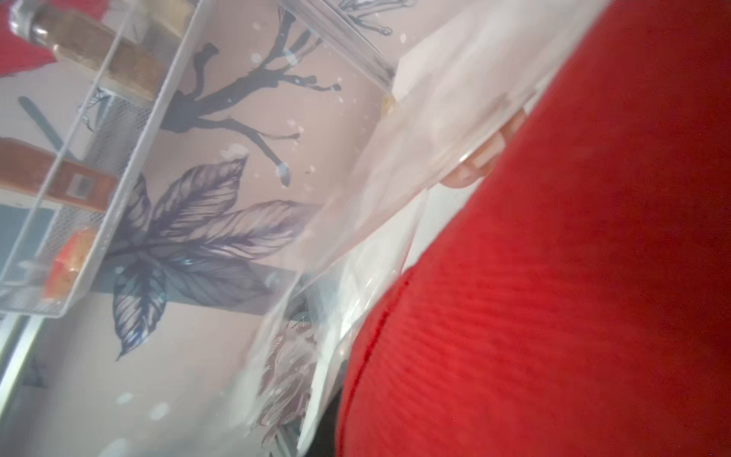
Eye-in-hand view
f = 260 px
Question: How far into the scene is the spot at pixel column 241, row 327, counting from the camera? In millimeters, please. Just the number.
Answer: 455

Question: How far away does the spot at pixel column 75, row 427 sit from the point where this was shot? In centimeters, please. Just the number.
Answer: 34.1

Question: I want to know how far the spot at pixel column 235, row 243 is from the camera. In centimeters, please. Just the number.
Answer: 44.8

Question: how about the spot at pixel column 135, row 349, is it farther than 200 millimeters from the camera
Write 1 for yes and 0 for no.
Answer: 1

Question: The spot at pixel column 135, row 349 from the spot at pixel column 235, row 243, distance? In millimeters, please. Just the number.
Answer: 192

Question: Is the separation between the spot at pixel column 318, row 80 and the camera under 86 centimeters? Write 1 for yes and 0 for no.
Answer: 1

